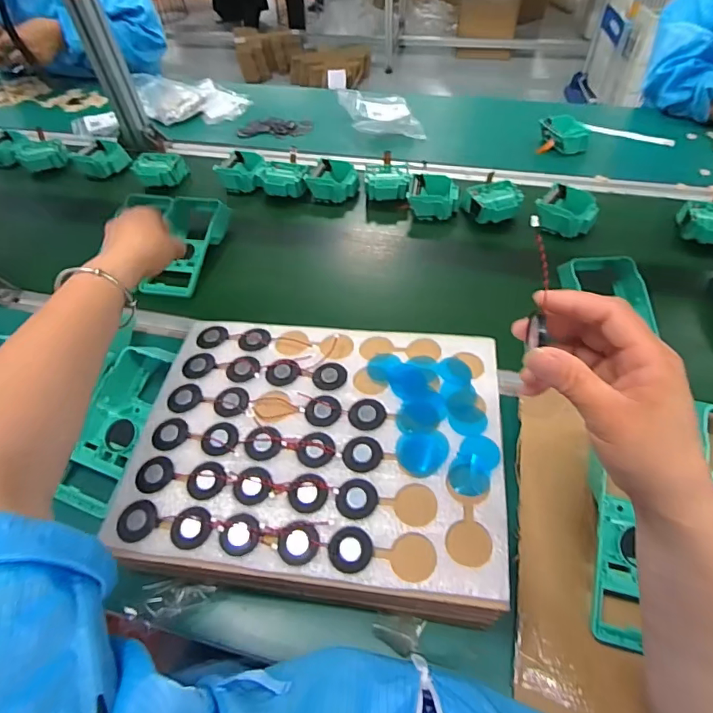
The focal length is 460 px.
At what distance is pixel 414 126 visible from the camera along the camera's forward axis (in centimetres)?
92.8

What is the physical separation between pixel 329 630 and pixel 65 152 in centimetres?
102.2

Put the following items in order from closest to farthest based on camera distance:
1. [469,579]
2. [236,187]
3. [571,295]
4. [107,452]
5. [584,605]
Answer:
[571,295], [469,579], [584,605], [107,452], [236,187]

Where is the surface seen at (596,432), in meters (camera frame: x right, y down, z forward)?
(0.133, 0.042, 0.254)

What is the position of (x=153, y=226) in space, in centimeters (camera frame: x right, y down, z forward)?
(-20.2, -13.0, 45.8)

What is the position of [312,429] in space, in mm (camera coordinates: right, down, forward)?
(-40, 67, 418)

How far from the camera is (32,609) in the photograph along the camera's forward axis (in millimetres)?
233

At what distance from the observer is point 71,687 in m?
0.217

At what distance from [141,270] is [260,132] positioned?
27.25 inches

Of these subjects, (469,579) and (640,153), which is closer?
(469,579)

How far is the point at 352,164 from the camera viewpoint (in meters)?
0.808

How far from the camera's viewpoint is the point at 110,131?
41.66 inches

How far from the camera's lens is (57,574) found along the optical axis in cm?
26.1

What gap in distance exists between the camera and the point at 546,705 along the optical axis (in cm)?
35.3

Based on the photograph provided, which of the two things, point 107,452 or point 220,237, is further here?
point 220,237

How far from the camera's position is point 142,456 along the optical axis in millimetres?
418

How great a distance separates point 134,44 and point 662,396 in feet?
4.885

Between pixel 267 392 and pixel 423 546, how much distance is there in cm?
20.2

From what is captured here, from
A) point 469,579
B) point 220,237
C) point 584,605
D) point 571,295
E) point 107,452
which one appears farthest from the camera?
point 220,237

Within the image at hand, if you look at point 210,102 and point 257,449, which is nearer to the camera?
point 257,449

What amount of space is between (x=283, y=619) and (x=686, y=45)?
4.141ft

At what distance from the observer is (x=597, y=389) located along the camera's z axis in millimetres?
251

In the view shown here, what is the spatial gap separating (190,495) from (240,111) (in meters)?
0.956
